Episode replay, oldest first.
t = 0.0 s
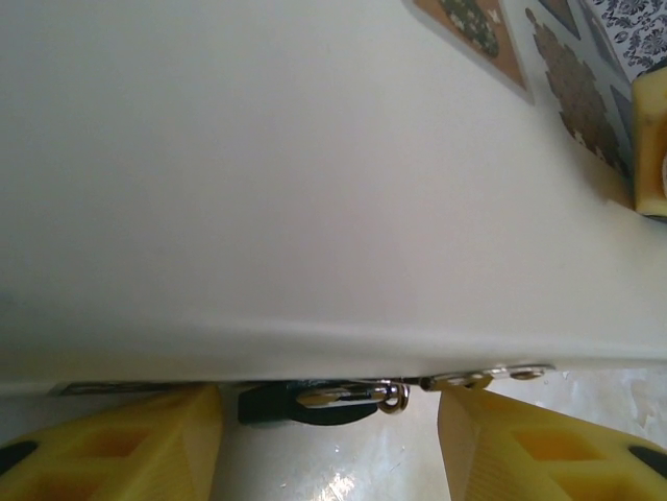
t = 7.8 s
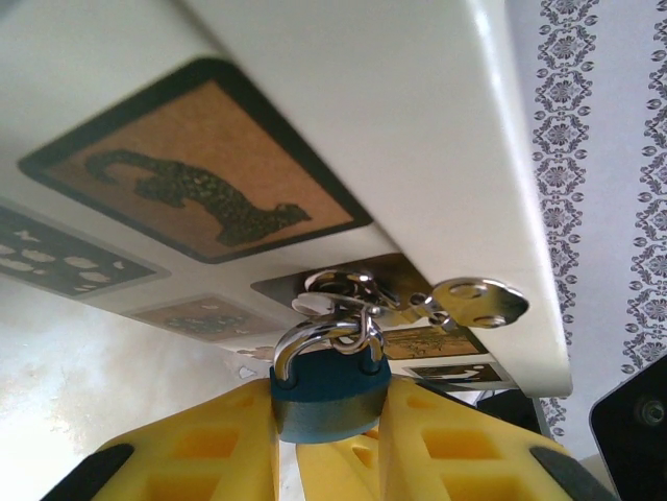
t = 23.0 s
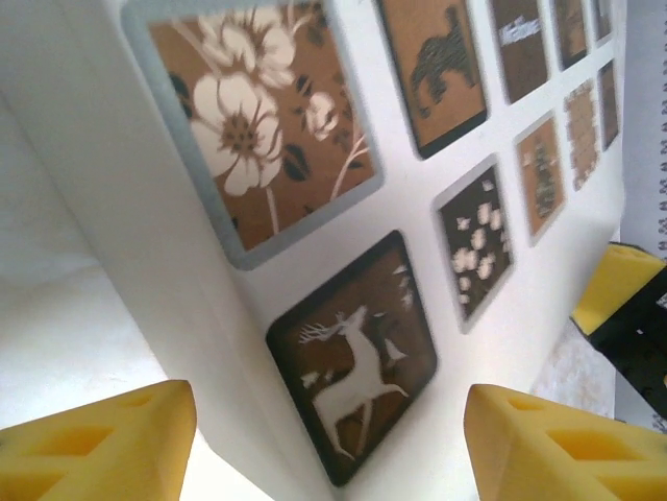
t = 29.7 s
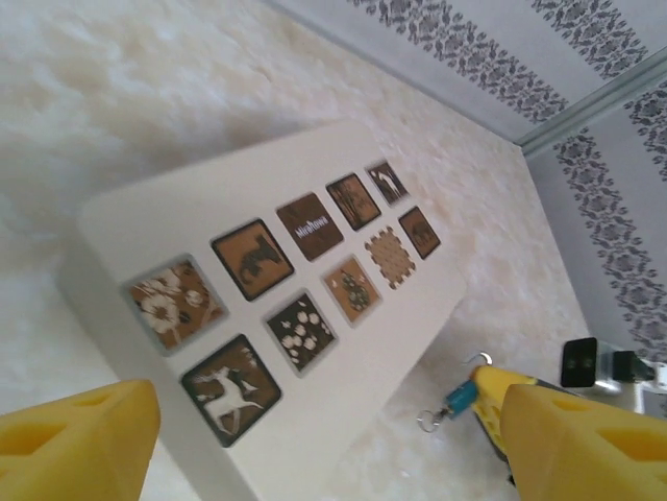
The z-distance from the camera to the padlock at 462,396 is 30 cm.
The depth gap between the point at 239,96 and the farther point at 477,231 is 18 cm.
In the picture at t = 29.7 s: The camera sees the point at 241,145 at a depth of 37 cm.
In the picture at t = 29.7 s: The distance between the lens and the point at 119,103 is 31 cm.
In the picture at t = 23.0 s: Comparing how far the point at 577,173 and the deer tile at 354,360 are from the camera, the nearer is the deer tile at 354,360.
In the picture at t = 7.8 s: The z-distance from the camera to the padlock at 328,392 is 8 cm.
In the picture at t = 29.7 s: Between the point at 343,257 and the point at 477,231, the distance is 37 cm.
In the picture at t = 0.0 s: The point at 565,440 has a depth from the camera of 7 cm.
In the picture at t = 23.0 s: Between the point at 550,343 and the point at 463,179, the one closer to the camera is the point at 463,179.
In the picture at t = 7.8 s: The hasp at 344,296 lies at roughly 8 cm from the camera.
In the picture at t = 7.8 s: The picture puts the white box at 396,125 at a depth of 4 cm.
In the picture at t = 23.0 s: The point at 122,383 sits 13 cm from the camera.
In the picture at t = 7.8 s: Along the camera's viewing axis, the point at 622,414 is 12 cm out.
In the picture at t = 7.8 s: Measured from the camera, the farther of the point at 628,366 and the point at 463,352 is the point at 628,366.
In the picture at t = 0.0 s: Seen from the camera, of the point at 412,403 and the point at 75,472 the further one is the point at 412,403.
